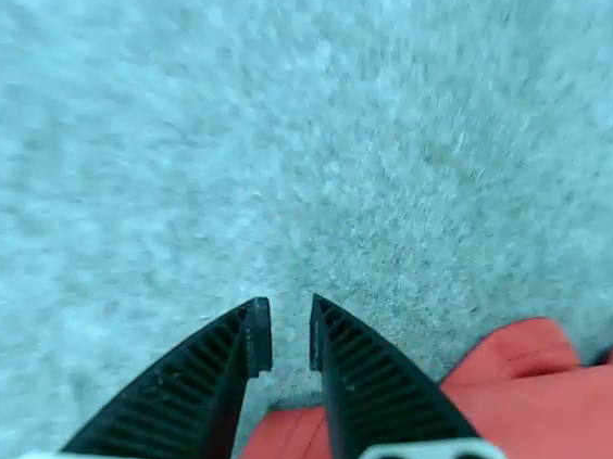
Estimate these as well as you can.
estimated depth of pixel [547, 66] (cm) ... 15.9
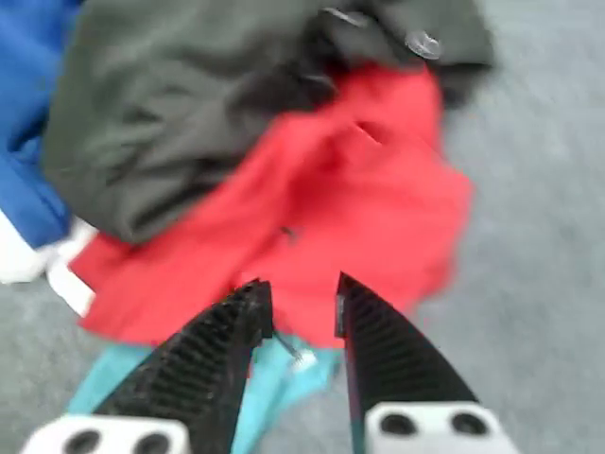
estimated depth of pixel [71, 182] (cm) ... 17.9
